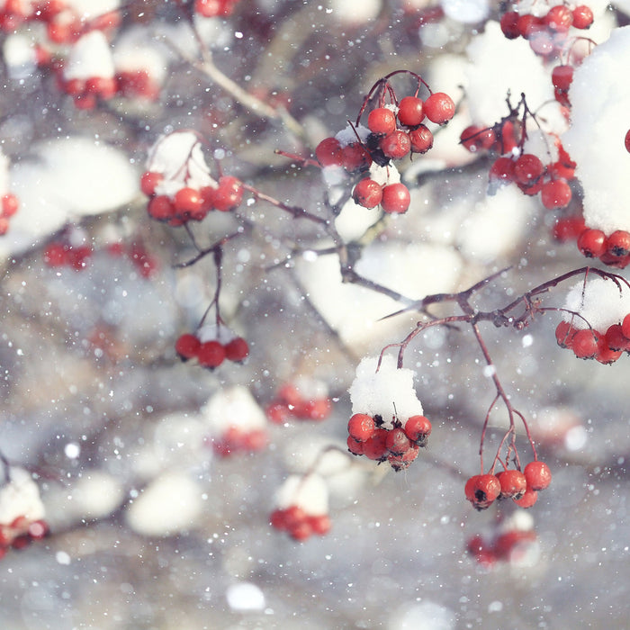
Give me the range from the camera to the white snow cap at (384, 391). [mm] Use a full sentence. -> The estimated depth of the white snow cap at (384, 391) from the camera is 292 millimetres.
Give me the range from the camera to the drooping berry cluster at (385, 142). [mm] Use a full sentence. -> The estimated depth of the drooping berry cluster at (385, 142) from the camera is 285 millimetres.
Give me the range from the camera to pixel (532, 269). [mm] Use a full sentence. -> The estimated depth of pixel (532, 269) from the camera is 296 millimetres.
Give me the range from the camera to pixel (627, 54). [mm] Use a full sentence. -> The estimated depth of pixel (627, 54) from the camera is 291 millimetres.
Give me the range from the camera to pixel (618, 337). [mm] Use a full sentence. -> The estimated depth of pixel (618, 337) from the camera is 289 millimetres.
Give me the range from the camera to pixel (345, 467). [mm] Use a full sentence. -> The estimated depth of pixel (345, 467) from the camera is 303 millimetres.
